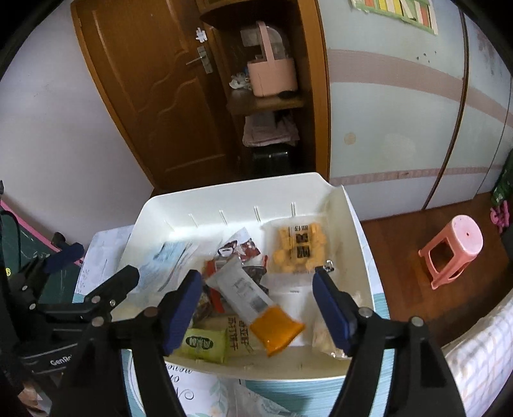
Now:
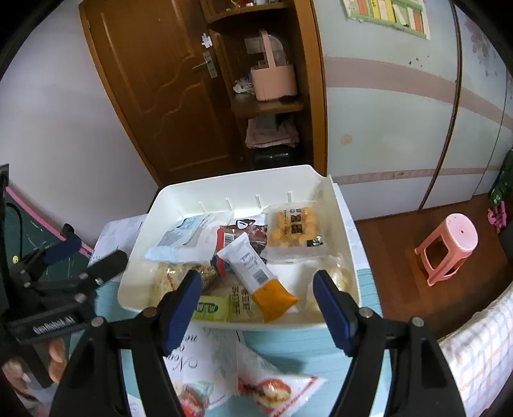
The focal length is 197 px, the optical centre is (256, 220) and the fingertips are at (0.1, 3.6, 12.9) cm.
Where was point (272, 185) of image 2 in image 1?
[273, 196]
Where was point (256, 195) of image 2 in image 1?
[254, 207]
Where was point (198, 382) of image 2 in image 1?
[196, 414]
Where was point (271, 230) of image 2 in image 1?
[272, 252]
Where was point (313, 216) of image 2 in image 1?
[321, 234]
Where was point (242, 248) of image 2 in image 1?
[236, 272]
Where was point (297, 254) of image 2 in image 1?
[303, 280]
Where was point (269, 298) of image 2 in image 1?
[271, 328]
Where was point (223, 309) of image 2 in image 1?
[219, 344]
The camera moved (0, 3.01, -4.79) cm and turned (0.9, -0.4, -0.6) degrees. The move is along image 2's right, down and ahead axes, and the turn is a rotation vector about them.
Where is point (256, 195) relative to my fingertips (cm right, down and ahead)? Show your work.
In image 1: (254, 207)
Lens distortion: small
Without the rotation = (254, 207) rotated by (-0.9, 0.4, 0.6) degrees = (255, 210)
Parallax in y = 210 - 195 = 15 px
Pixels from centre = 210 - 220 = -10 px
Depth = (focal length × move down - pixels from centre × move ahead) / parallax = (197 × 3.01 - (-10) × (-4.79)) / 15 = (592.97 - 47.9) / 15 = 545.07 / 15 = 36.3 cm
Right of the camera = (x - centre x) × depth / focal length = (256 - 256) × 36.3 / 197 = 0.0 cm
Down from the camera = (y - centre y) × depth / focal length = (195 - 220) × 36.3 / 197 = -4.6 cm
Offset = (right, down, depth) - fingertips = (0.0, -4.6, 36.3) - (0.1, 3.6, 12.9) = (-0.1, -8.2, 23.4) cm
If I closed now, would that point be between the fingertips? no
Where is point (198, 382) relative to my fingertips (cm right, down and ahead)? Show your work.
In image 1: (196, 414)
Lens distortion: too large to triangulate
Depth ≈ 19.9 cm
Right of the camera ≈ -8.3 cm
Down from the camera ≈ 23.0 cm
Offset = (right, down, depth) - fingertips = (-8.3, 23.0, 19.9) - (0.1, 3.6, 12.9) = (-8.4, 19.4, 7.0) cm
If I closed now, would that point be between the fingertips? no
